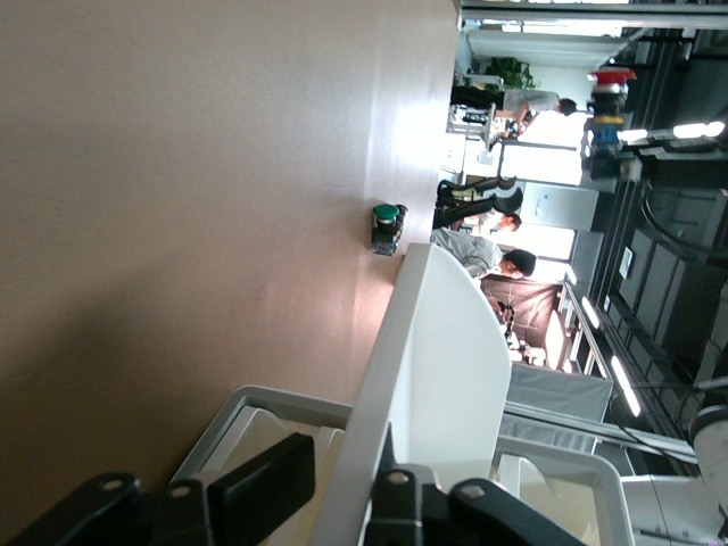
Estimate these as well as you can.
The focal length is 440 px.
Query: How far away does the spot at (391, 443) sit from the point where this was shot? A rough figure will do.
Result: ~14 centimeters.
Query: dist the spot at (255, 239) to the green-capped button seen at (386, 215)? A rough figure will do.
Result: ~35 centimeters.
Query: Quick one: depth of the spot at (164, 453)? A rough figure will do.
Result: ~29 centimeters.
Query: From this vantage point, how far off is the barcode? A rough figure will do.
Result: No barcode in view.
